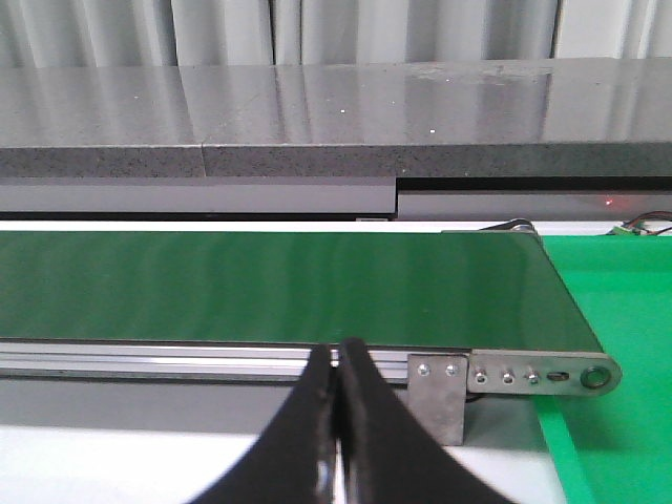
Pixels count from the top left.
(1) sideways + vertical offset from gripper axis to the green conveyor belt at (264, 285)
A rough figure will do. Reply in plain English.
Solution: To line the gripper up with the green conveyor belt at (264, 285) in its own frame, it should move 0.05 meters to the left and 0.09 meters down.
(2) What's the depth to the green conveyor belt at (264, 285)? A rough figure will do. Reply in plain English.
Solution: The distance between the lens and the green conveyor belt at (264, 285) is 0.36 meters.
